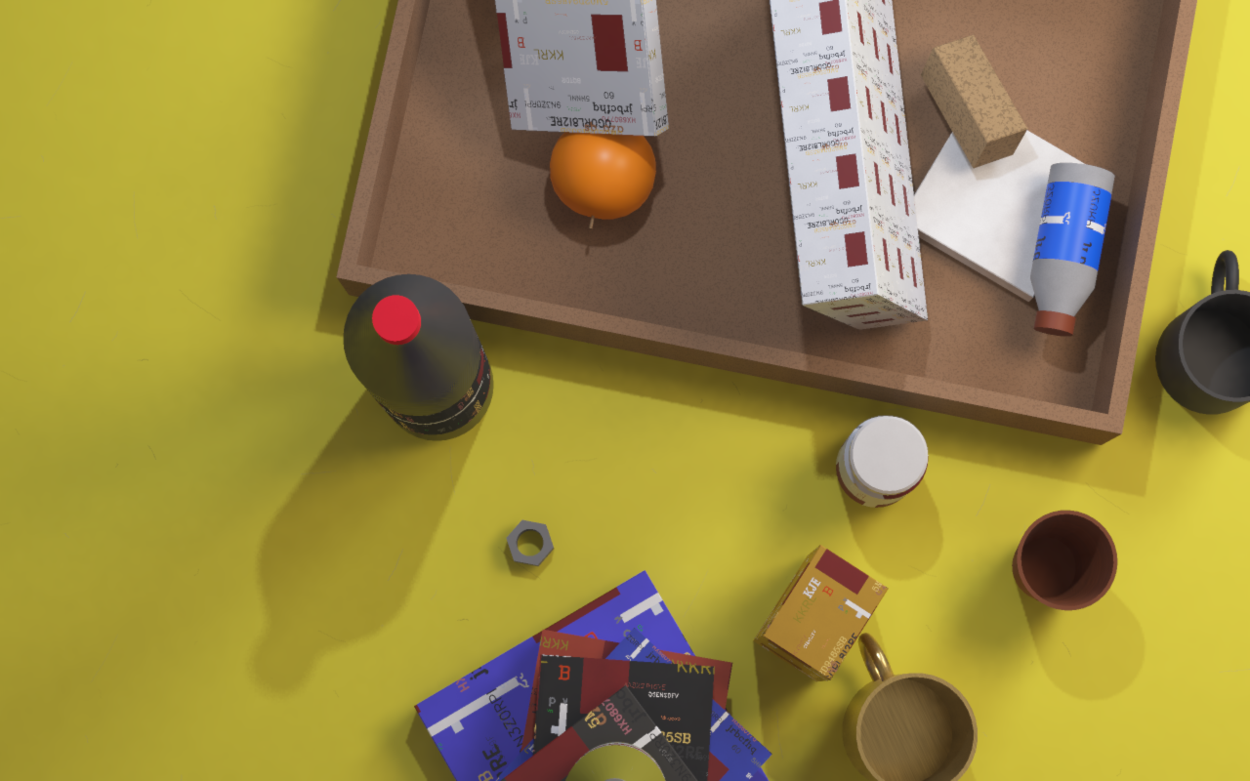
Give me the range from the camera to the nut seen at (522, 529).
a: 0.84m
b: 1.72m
b
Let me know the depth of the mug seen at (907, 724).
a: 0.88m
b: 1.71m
b
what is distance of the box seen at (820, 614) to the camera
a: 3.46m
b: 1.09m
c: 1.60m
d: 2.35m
c
